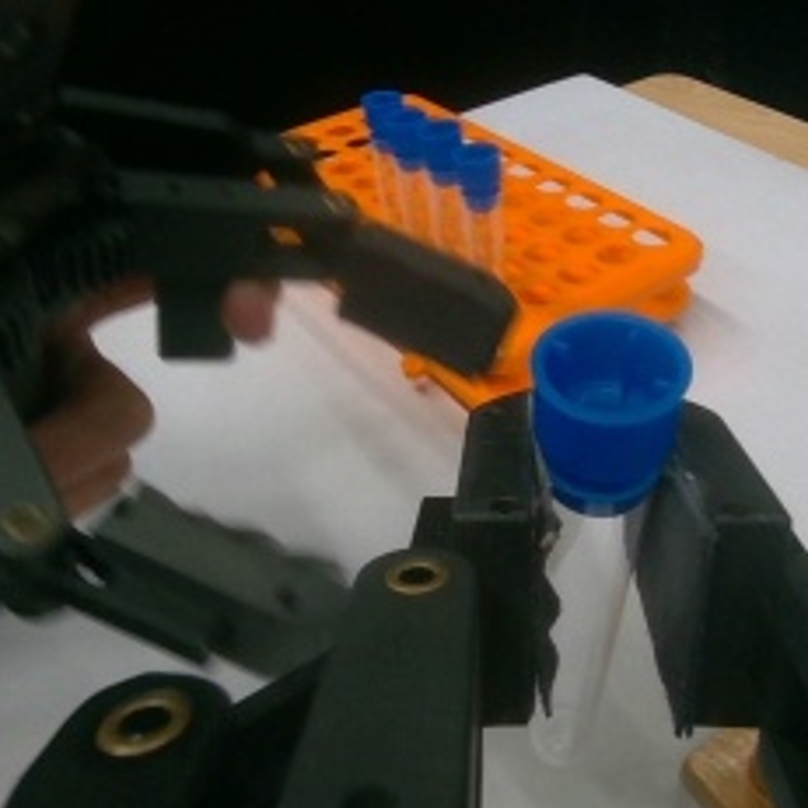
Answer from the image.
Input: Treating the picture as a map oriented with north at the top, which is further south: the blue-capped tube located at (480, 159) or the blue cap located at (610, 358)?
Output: the blue cap
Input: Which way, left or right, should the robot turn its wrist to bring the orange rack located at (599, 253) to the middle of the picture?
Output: right
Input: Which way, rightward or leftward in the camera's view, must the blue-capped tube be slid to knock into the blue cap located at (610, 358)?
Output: rightward
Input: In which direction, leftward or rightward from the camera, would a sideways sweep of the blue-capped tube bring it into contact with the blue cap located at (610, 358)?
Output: rightward
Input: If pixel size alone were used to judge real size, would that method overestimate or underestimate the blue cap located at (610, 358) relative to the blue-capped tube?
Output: overestimate
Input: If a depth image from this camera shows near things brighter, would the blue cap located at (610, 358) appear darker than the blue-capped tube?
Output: no
